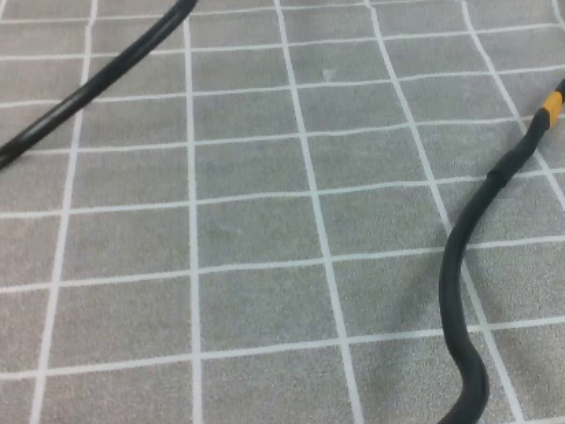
What's the depth to the point at (170,266)?
=> approx. 30.5cm
From where the camera is, is the point at (280,192) the more distant one compared to the point at (339,55)? (Y/N)
=> N
Looking at this photo, what's the depth of the point at (464,207)?
=> approx. 31.4cm
Is the camera more than 15cm away from the point at (254,291)? (Y/N)
=> Y
camera to the point at (61,288) distance pls
=> approx. 30.2cm
How much distance separates the camera from the point at (170,398)?
=> approx. 26.1cm
